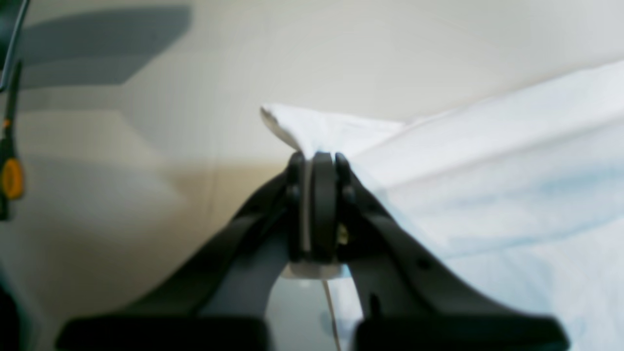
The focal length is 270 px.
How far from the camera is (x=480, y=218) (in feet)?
0.53

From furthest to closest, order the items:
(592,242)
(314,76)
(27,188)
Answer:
(27,188)
(314,76)
(592,242)

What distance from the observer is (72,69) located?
1.065 ft

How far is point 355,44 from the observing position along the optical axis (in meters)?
0.22

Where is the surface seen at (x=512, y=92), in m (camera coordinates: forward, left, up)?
(0.174, -0.130, 0.057)

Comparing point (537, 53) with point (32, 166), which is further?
point (32, 166)

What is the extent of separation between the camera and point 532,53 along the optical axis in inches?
7.04

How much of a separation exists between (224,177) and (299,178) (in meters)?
0.17

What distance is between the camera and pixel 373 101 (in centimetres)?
21.1

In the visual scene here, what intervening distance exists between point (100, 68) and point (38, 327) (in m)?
0.31

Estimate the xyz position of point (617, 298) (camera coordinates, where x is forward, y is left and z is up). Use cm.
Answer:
(15.1, -17.7, -7.1)

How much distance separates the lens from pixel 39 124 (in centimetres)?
33.2

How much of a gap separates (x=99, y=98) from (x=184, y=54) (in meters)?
0.12

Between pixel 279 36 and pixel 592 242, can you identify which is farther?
pixel 279 36

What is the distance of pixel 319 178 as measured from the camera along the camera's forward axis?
102 millimetres

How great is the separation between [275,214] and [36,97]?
1.479 feet

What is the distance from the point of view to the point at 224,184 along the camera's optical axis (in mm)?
249

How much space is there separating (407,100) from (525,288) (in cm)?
14.9

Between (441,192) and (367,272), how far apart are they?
104 millimetres

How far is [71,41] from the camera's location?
13.10 inches

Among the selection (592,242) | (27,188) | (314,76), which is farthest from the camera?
(27,188)

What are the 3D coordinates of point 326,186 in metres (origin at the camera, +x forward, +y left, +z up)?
(0.100, -0.003, -0.003)

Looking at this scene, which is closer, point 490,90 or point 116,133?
point 490,90
